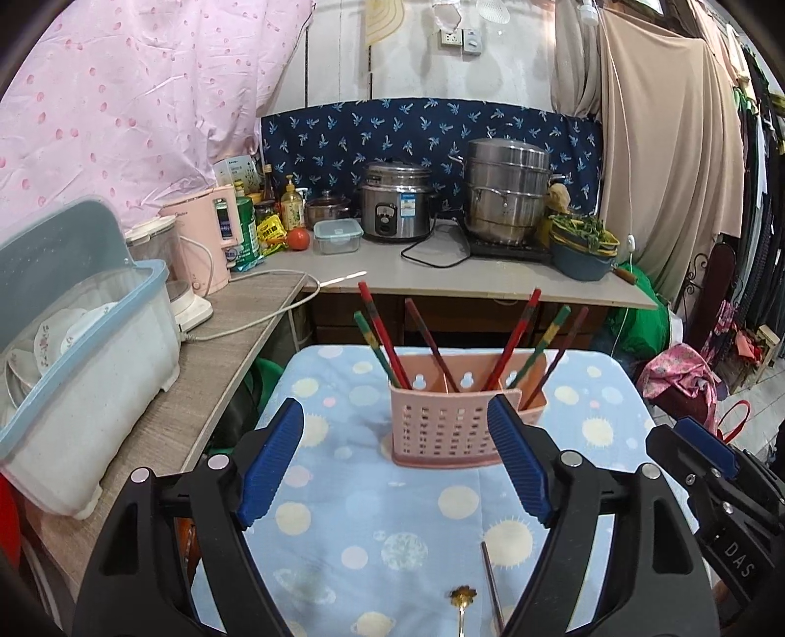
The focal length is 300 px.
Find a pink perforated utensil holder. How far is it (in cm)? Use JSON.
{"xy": [454, 427], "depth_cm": 31.4}
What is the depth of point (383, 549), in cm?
26.4
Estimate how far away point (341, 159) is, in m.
1.094
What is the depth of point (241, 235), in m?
0.658
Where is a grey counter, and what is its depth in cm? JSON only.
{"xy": [442, 280], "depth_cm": 75.2}
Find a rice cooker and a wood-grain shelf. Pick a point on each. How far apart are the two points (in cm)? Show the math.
Rice cooker: pixel (395, 201), depth ~ 88.9 cm
Wood-grain shelf: pixel (196, 392), depth ~ 37.5 cm
Difference across the image ~ 56.2 cm
Depth difference = 88.9 - 37.5 = 51.4 cm
Straight-line distance = sqrt(difference across the image**2 + depth difference**2) = sqrt(56.2**2 + 51.4**2) = 76.2 cm
